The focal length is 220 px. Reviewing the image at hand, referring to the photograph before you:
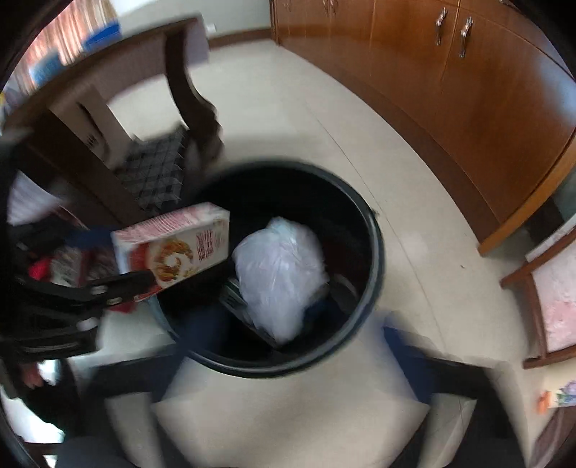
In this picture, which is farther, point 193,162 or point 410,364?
point 193,162

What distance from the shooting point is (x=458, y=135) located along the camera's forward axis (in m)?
0.415

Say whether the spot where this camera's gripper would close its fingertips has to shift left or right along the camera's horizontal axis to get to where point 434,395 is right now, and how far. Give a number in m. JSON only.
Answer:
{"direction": "right", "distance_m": 0.052}

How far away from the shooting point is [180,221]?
0.568 feet

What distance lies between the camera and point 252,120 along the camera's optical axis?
2.384ft

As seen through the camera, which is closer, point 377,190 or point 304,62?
point 377,190

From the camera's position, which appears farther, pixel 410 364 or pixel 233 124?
pixel 233 124

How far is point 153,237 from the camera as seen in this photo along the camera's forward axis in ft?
0.478

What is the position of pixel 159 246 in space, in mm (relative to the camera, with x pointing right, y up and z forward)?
(-100, 1, 149)

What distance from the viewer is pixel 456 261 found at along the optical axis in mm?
448

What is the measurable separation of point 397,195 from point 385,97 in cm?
44.7

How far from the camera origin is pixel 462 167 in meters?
0.448

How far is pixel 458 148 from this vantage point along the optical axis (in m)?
0.434

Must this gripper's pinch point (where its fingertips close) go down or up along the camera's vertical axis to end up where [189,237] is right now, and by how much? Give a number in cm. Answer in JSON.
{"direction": "up", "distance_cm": 4.6}

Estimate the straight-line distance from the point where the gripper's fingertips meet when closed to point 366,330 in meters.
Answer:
0.322

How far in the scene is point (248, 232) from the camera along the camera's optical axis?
35.7cm

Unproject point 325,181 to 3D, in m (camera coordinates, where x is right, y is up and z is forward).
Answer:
(0.040, 0.077, 0.246)

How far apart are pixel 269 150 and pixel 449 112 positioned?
559mm

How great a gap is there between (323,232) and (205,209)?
179mm

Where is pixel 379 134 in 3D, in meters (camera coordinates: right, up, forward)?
(0.321, 0.408, 0.674)

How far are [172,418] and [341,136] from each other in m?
0.908

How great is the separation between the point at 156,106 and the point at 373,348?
149.1 centimetres

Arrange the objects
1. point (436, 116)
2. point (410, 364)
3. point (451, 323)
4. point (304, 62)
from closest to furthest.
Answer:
point (410, 364) → point (451, 323) → point (436, 116) → point (304, 62)

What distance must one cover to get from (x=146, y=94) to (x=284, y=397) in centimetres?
190.5

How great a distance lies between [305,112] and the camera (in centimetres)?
74.2

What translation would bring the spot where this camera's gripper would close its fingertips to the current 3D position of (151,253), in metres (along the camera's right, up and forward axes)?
(-0.106, 0.032, 0.015)

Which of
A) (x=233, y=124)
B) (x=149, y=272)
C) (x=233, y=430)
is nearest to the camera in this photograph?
(x=149, y=272)
